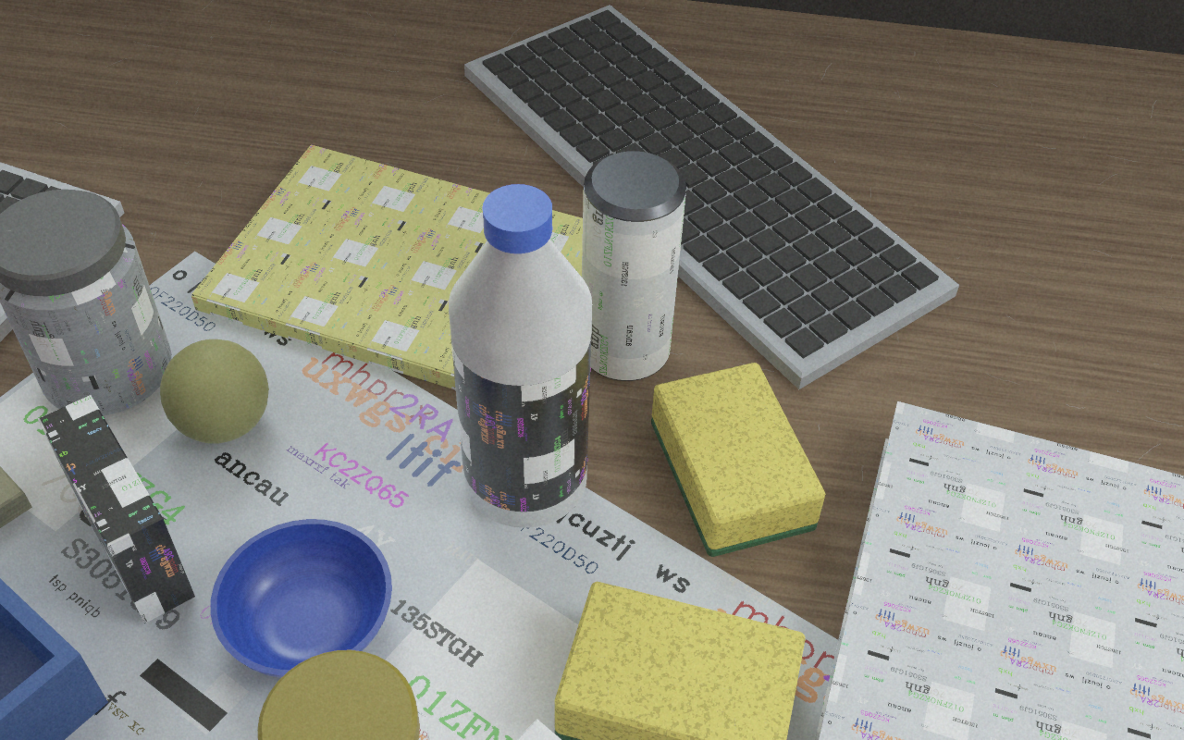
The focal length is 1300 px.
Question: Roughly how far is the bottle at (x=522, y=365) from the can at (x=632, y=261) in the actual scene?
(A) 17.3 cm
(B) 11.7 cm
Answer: B

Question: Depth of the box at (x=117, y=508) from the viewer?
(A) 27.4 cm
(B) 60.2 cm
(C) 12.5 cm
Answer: B

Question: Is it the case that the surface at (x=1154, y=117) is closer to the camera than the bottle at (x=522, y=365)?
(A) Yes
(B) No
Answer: B

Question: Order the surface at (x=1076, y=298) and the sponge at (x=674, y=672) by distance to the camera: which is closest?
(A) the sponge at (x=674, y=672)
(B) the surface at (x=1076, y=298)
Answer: A

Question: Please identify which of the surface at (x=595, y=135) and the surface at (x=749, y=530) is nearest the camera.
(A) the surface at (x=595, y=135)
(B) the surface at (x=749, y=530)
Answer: B

